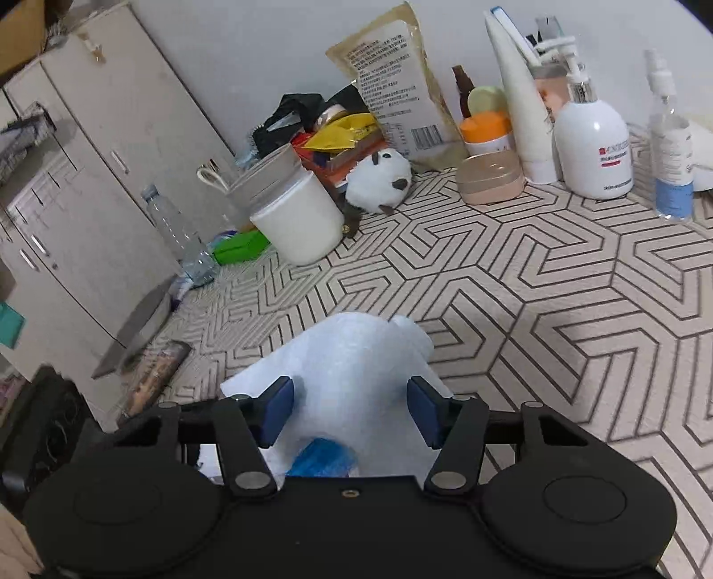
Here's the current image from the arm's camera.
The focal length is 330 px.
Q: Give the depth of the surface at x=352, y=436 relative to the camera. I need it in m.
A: 0.125 m
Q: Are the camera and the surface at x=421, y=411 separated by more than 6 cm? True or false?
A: True
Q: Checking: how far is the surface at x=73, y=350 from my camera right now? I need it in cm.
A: 80.4 cm
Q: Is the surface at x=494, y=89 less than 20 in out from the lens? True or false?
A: True
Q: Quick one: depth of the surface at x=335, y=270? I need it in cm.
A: 35.7 cm
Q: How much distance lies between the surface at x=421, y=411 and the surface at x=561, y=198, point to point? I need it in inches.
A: 10.1 in
